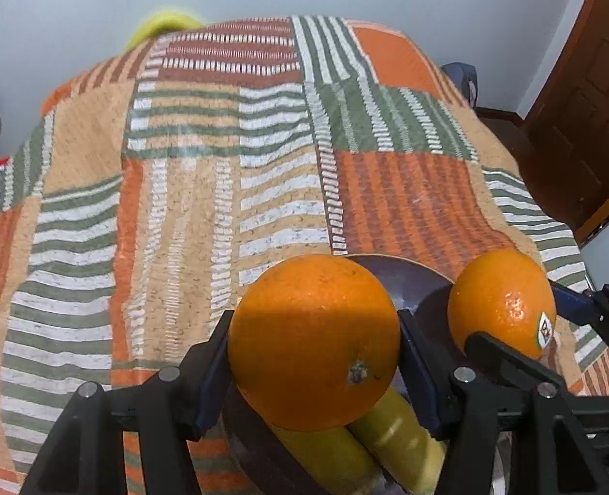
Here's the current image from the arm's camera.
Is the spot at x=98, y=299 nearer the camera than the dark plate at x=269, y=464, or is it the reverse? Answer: dark plate at x=269, y=464
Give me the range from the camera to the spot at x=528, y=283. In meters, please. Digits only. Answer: 0.112
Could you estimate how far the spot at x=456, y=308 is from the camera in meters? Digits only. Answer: 0.131
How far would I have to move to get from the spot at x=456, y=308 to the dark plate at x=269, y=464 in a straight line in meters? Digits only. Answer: 0.141
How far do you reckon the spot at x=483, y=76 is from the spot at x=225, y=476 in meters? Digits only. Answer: 1.897
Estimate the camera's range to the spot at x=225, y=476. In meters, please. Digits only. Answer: 0.141
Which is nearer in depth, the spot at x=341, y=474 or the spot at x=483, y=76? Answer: spot at x=341, y=474
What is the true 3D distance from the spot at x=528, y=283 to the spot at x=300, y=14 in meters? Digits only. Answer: 1.167
